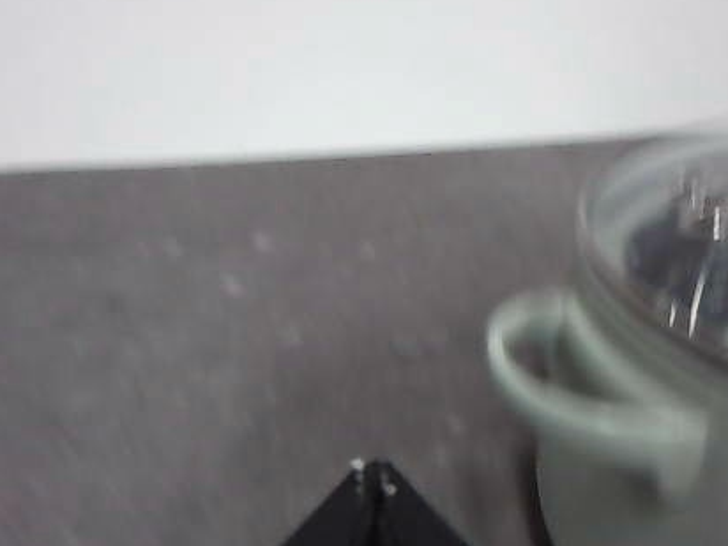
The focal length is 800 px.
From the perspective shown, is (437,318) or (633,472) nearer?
(633,472)

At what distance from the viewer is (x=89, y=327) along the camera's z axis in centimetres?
49.5

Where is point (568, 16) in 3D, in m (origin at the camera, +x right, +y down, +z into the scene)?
(0.186, -0.232, 0.748)

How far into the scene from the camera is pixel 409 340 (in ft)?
1.534

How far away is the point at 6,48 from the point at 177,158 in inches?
6.59

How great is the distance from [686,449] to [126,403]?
30.7 centimetres

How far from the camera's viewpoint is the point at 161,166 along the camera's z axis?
759mm

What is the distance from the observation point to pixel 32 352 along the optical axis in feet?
1.546

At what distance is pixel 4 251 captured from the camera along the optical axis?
600 millimetres

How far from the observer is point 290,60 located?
744 mm

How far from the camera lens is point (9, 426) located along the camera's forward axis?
40.8 cm

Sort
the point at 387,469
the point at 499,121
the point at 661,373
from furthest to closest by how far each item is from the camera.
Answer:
the point at 499,121, the point at 661,373, the point at 387,469

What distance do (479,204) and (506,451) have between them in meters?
0.309

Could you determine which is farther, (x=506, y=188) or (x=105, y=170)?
(x=105, y=170)

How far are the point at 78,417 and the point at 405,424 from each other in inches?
6.63

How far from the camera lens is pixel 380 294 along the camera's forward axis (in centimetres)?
51.9

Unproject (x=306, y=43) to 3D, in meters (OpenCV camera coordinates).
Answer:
(-0.051, -0.205, 0.738)

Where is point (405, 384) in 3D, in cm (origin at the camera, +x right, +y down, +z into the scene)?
(2.2, 6.0, 42.7)

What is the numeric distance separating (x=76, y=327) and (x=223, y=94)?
0.327 meters

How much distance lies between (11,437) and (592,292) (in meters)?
0.302

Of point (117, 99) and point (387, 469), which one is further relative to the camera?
point (117, 99)

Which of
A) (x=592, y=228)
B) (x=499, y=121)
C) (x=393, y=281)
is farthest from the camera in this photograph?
(x=499, y=121)

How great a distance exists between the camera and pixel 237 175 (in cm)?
73.1
